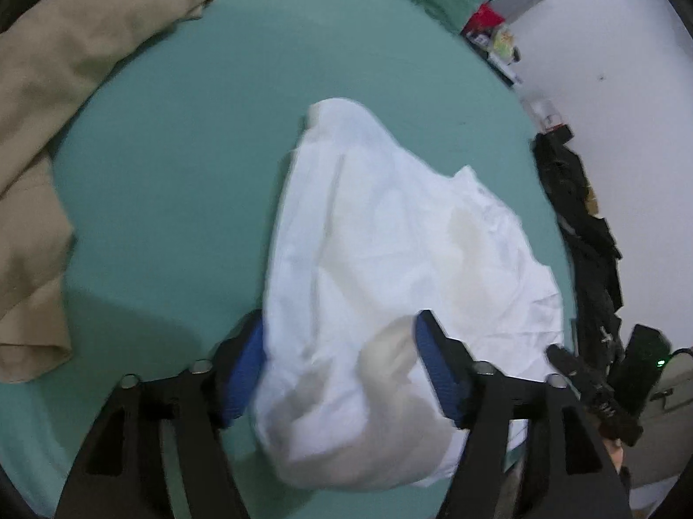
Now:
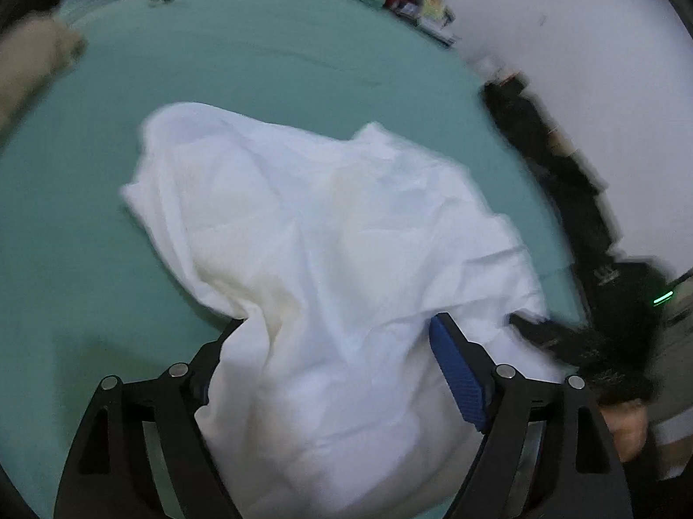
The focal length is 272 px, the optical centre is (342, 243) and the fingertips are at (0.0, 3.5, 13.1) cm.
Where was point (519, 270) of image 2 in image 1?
[555, 312]
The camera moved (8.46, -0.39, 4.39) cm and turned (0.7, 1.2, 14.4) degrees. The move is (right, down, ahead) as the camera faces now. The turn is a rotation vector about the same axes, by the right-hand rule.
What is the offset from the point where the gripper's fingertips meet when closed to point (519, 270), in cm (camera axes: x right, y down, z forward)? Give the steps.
Same point in image 1: (555, 312)
Lens distortion: too large to triangulate
Depth ≈ 16.1 cm
Right of the camera ≈ 12.4 cm
Down from the camera ≈ 1.9 cm
Offset = (right, down, depth) − fingertips = (12.4, 1.9, 16.1) − (0.0, 3.5, 13.1) = (12.4, -1.6, 3.0) cm
Between the fingers? no
